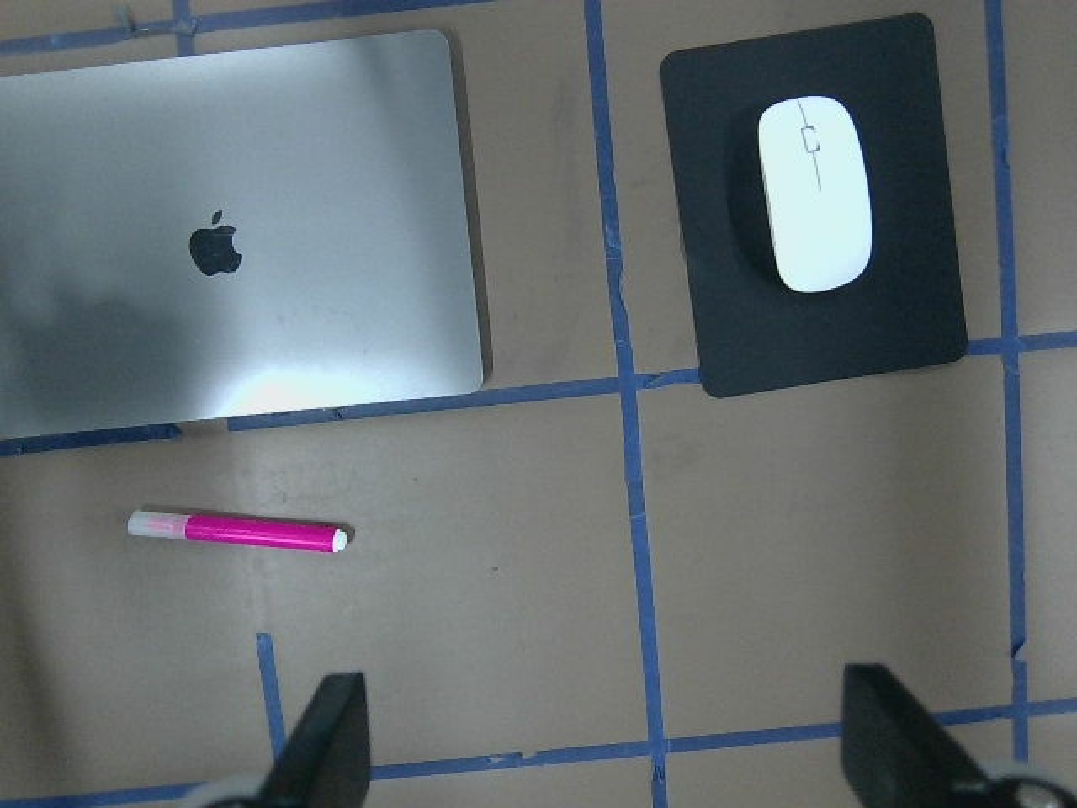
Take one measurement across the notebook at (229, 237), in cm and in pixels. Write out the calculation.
Real size ≈ 21.4 cm
Edges: (212, 54), (247, 416)
Size in pixels = √((247 − 212)² + (416 − 54)²) = 364 px
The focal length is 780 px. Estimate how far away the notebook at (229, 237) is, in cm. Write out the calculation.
Depth = focal length × real size / size in pixels = 780 × 21.4 / 364 = 45.9 cm
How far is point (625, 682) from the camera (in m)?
0.51
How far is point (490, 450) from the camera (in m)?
0.49
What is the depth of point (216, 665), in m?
0.50
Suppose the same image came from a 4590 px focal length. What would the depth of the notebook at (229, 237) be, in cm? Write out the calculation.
Depth = focal length × real size / size in pixels = 4590 × 21.4 / 364 = 269.9 cm
